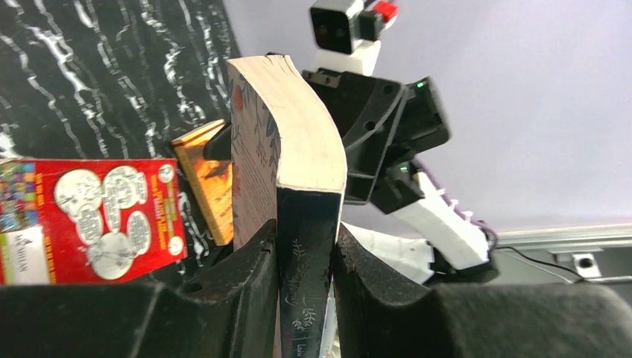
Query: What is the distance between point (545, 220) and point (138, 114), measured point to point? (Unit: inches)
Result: 33.2
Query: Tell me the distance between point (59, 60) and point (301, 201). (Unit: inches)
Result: 13.6
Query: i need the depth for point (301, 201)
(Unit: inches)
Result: 4.1
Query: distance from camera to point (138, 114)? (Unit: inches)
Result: 15.7
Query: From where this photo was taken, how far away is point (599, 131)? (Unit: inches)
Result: 24.5
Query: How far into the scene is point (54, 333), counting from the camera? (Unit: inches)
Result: 1.2
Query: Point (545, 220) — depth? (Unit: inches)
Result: 28.9
